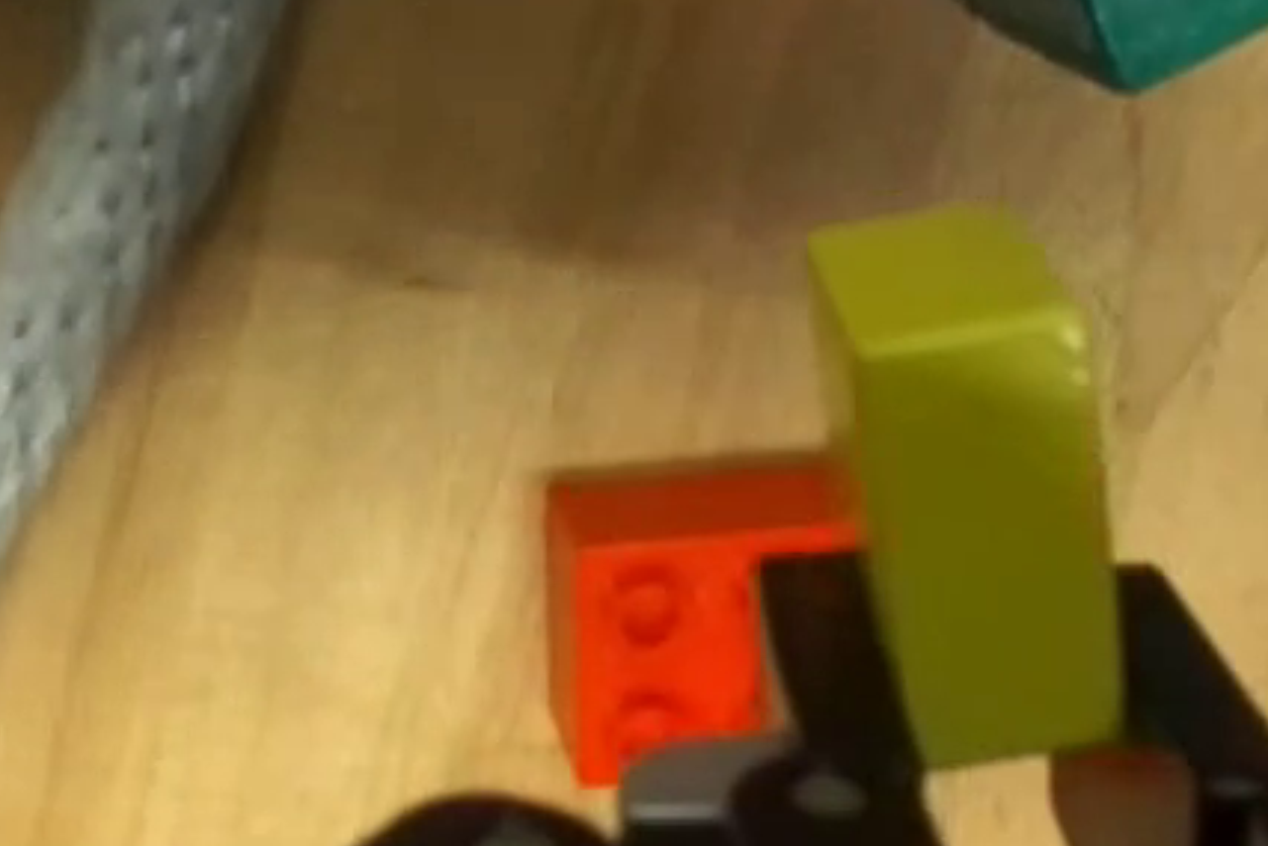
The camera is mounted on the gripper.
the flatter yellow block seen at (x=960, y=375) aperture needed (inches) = 0.7
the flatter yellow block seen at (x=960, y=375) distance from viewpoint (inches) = 5.8
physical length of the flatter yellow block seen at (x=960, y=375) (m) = 0.039
